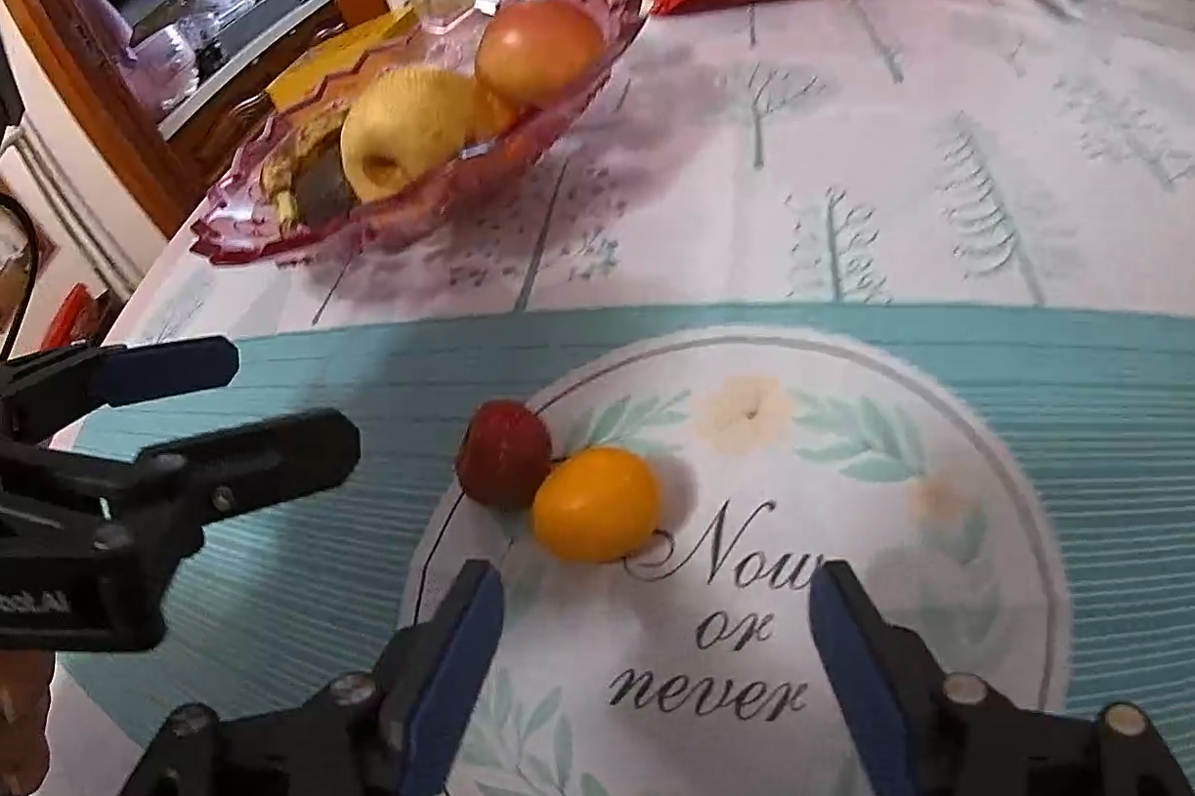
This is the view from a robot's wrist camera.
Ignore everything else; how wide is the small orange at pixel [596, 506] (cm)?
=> 3.5
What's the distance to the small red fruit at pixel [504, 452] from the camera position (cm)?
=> 17.1
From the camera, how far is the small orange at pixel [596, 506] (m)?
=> 0.157
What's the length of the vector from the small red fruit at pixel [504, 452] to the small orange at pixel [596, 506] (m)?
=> 0.035
